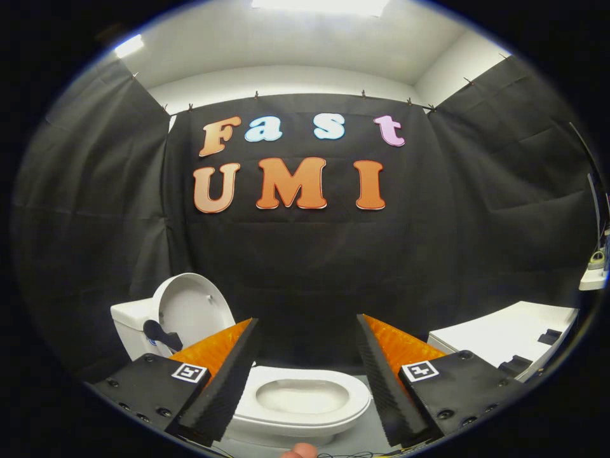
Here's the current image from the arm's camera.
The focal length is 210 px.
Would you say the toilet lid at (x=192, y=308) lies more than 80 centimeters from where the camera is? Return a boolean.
false
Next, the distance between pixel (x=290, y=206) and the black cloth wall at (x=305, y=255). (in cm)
32.5 centimeters
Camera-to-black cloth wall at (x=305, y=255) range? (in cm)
112.9 centimeters
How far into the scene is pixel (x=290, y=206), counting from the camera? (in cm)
116.2 centimeters
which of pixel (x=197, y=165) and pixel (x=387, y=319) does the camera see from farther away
pixel (x=197, y=165)
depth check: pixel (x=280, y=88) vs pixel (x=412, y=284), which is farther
pixel (x=280, y=88)
